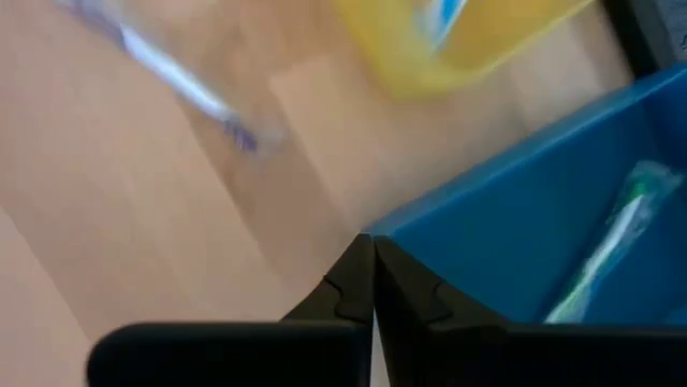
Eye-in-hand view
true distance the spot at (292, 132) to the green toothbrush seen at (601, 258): 22 cm.
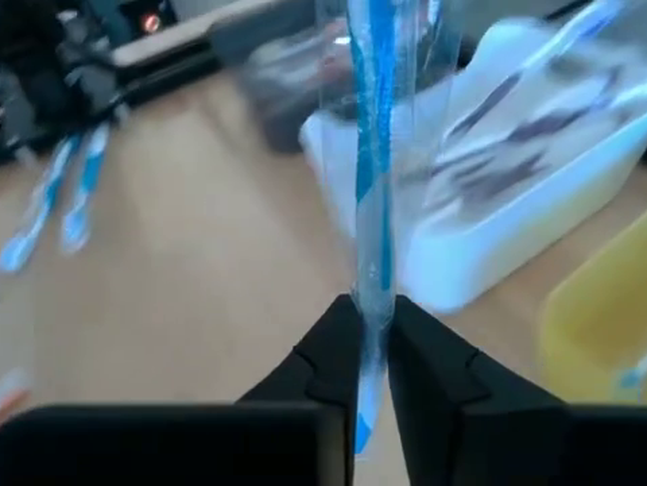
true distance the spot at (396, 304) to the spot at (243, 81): 34 cm.
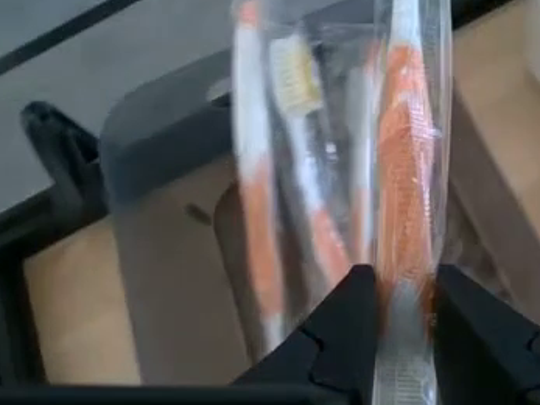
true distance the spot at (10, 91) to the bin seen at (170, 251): 154 cm.
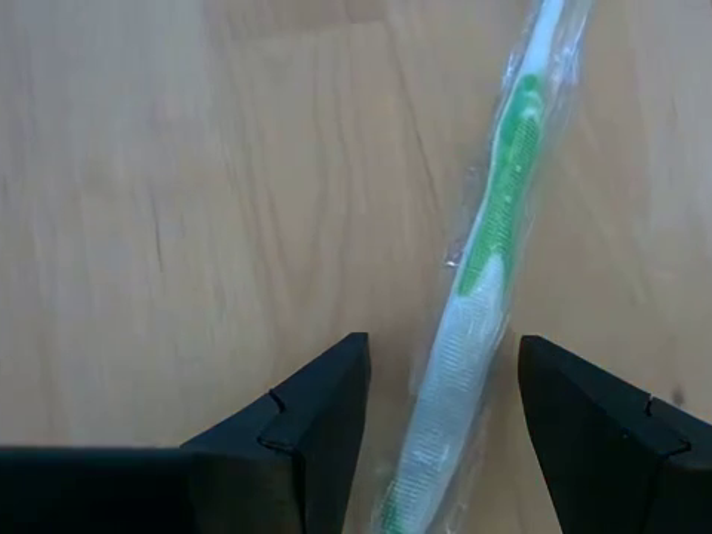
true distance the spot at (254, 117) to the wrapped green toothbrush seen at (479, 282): 7 cm.
